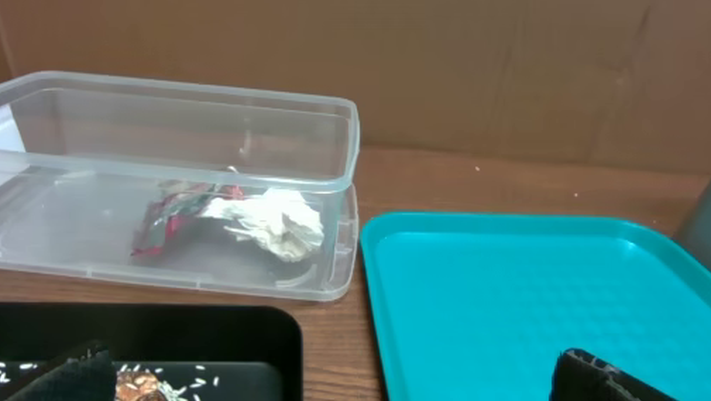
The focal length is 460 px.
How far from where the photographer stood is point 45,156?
284 millimetres

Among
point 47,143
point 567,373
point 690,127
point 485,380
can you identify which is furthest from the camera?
point 690,127

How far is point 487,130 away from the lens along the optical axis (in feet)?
2.00

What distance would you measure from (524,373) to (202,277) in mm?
234

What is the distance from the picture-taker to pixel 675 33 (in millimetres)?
552

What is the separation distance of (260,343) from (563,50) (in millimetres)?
494

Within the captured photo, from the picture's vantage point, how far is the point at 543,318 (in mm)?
355

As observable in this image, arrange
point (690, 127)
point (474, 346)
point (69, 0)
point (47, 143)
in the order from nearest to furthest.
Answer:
point (474, 346)
point (47, 143)
point (69, 0)
point (690, 127)

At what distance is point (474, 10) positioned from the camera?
53.6 centimetres

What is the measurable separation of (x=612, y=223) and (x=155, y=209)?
0.42m

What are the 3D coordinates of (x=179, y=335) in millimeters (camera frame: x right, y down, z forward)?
(-107, 82, 274)

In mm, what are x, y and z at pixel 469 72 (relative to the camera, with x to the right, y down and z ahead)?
(140, -158, 573)

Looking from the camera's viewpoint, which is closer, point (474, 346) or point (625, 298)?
point (474, 346)

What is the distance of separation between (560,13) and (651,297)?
332 mm

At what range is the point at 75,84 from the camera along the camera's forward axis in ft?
1.42

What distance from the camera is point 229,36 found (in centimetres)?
55.1

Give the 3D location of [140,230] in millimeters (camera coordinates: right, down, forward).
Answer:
(-150, 21, 313)

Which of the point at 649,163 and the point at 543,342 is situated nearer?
the point at 543,342

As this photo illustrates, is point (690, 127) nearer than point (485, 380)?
No

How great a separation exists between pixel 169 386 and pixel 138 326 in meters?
0.04

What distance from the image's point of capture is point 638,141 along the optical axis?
61.9 centimetres

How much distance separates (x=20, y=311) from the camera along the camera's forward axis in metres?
0.26

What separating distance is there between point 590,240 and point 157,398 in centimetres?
40.8
